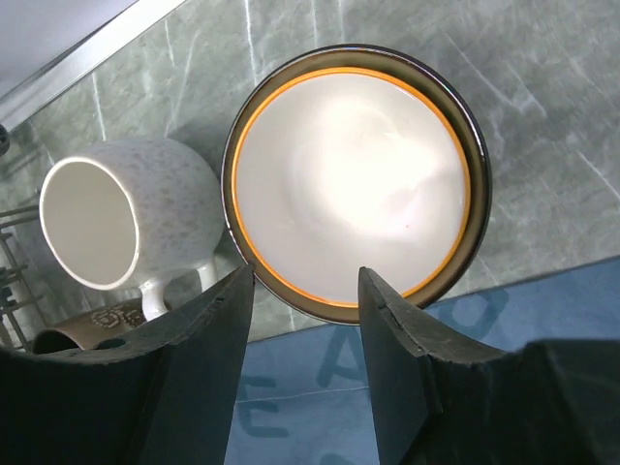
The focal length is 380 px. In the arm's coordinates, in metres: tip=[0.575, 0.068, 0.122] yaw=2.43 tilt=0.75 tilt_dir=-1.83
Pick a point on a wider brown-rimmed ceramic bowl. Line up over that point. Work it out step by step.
Wider brown-rimmed ceramic bowl: at (295, 115)
Where the gripper would land: (344, 247)
Gap right in the picture ~ -0.021 m
Gap up in the picture ~ 0.065 m
Picture right, in the arm's axes = (cos(yaw), sin(yaw)) = (cos(2.43), sin(2.43)) = (-0.757, 0.653)
Picture up, in the arm's axes = (-sin(yaw), cos(yaw)) = (-0.653, -0.757)
Move = gap right * picture right + gap up * picture up = -0.021 * (-0.757, 0.653) + 0.065 * (-0.653, -0.757) = (-0.027, -0.063) m
Target = tip + move = (0.575, 0.068) + (-0.027, -0.063) = (0.548, 0.005) m
Length of the move = sqrt((-0.027)**2 + (-0.063)**2) = 0.069 m
Lined up before the move (within 0.02 m)? 0.069 >= 0.02, so no
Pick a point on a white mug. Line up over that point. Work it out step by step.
White mug: at (107, 198)
Where the gripper would land: (344, 247)
Gap right in the picture ~ -0.168 m
Gap up in the picture ~ 0.017 m
Picture right, in the arm's axes = (cos(yaw), sin(yaw)) = (cos(2.43), sin(2.43)) = (-0.757, 0.653)
Picture up, in the arm's axes = (-sin(yaw), cos(yaw)) = (-0.653, -0.757)
Move = gap right * picture right + gap up * picture up = -0.168 * (-0.757, 0.653) + 0.017 * (-0.653, -0.757) = (0.116, -0.123) m
Target = tip + move = (0.575, 0.068) + (0.116, -0.123) = (0.691, -0.055) m
Length of the move = sqrt(0.116**2 + (-0.123)**2) = 0.169 m
Lined up before the move (within 0.02 m)? 0.169 >= 0.02, so no
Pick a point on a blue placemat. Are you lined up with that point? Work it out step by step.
Blue placemat: at (302, 409)
Where the gripper would land: (344, 247)
Gap right in the picture ~ -0.051 m
Gap up in the picture ~ -0.148 m
Picture right, in the arm's axes = (cos(yaw), sin(yaw)) = (cos(2.43), sin(2.43)) = (-0.757, 0.653)
Picture up, in the arm's axes = (-sin(yaw), cos(yaw)) = (-0.653, -0.757)
Move = gap right * picture right + gap up * picture up = -0.051 * (-0.757, 0.653) + (-0.148) * (-0.653, -0.757) = (0.135, 0.079) m
Target = tip + move = (0.575, 0.068) + (0.135, 0.079) = (0.710, 0.147) m
Length of the move = sqrt(0.135**2 + 0.079**2) = 0.156 m
Lined up (within 0.02 m)? 0.156 >= 0.02, so no
